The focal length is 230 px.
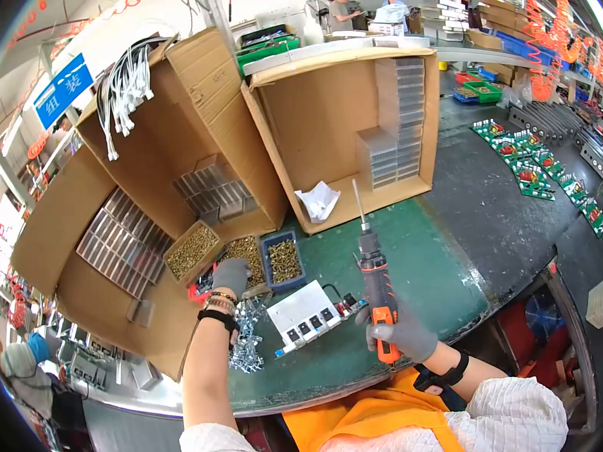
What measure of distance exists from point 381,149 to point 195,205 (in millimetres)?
612

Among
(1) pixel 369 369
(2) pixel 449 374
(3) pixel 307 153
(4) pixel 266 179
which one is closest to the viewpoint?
(2) pixel 449 374

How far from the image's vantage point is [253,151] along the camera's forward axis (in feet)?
1.67

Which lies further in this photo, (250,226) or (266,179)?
(250,226)

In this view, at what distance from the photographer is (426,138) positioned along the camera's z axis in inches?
21.62

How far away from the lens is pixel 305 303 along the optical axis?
39.2 centimetres

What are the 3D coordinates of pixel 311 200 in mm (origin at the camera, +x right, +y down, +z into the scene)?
(31, -79, 709)

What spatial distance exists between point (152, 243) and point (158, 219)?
0.345ft

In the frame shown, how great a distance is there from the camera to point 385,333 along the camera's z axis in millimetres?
286

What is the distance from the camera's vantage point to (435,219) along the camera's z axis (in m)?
0.57

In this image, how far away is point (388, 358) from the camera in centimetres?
31.7

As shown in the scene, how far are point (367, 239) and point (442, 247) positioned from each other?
33.0cm

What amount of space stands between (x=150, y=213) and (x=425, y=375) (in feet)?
2.67

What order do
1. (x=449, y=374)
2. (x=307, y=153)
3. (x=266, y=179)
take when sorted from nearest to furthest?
(x=449, y=374)
(x=266, y=179)
(x=307, y=153)

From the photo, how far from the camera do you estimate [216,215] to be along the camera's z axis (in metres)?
0.75

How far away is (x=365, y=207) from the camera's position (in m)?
0.65

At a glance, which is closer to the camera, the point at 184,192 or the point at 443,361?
the point at 443,361

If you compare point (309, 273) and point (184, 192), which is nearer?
point (309, 273)

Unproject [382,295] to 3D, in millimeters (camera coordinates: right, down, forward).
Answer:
(120, 105, 321)

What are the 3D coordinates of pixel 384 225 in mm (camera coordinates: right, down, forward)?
(226, -1, 608)

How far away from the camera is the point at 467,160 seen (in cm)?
68.2

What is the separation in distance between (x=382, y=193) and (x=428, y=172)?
16.3 cm

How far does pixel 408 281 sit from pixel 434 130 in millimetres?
403
